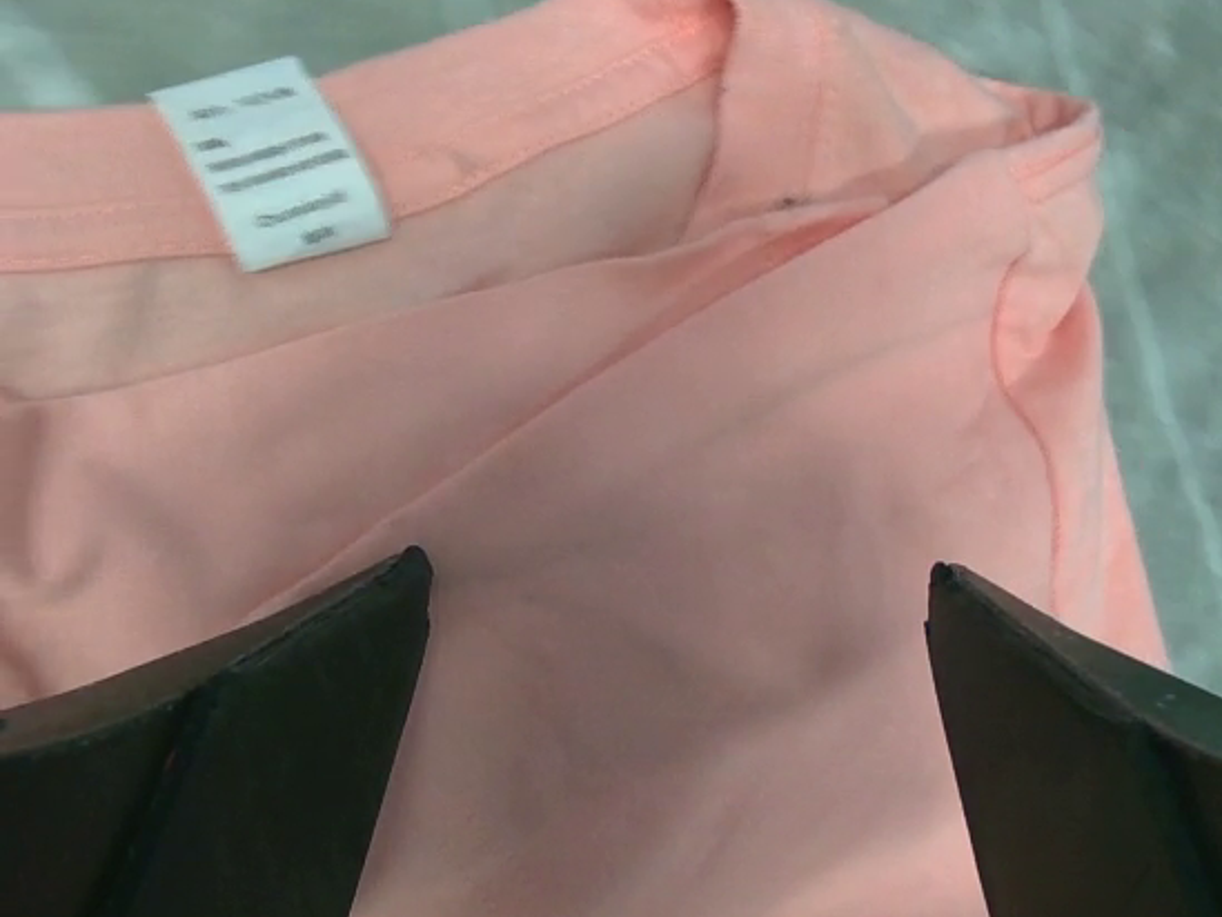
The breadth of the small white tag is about 0.025 m.
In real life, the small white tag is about 0.036 m long.
